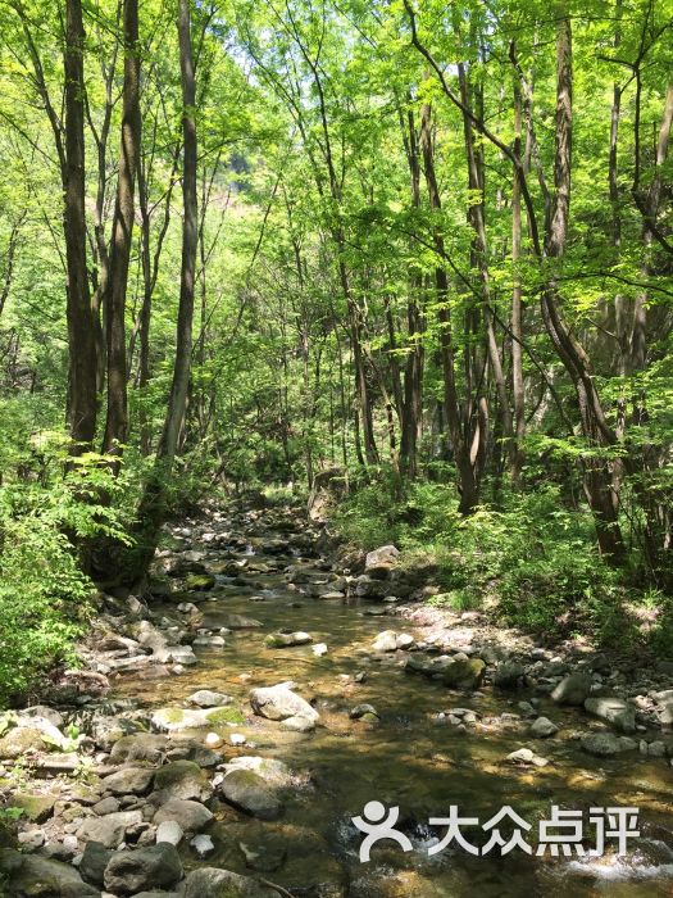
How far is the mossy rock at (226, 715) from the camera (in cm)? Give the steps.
Opposite edges: (206, 717), (245, 716)
Physical span ≈ 40.4 cm
Span in pixels = √((245 − 206)² + (717 − 716)²) = 39 px
Focal length ≈ 620 px
Distance = focal length × physical span ÷ span in pixels = 620 × 40.4 ÷ 39 = 642.3 cm
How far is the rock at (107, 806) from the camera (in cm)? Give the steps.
Opposite edges: (92, 809), (119, 802)
Physical span ≈ 19.8 cm
Span in pixels = √((119 − 92)² + (809 − 802)²) = 28 px
Distance = focal length × physical span ÷ span in pixels = 620 × 19.8 ÷ 28 = 438.4 cm
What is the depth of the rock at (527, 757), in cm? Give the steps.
Opposite edges: (506, 755), (548, 762)
Physical span ≈ 38.6 cm
Span in pixels = √((548 − 506)² + (762 − 755)²) = 43 px
Distance = focal length × physical span ÷ span in pixels = 620 × 38.6 ÷ 43 = 556.6 cm
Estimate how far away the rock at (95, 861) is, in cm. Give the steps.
Opposite edges: (100, 843), (90, 883)
Physical span ≈ 24.4 cm
Span in pixels = √((100 − 90)² + (883 − 843)²) = 41 px
Distance = focal length × physical span ÷ span in pixels = 620 × 24.4 ÷ 41 = 369.0 cm
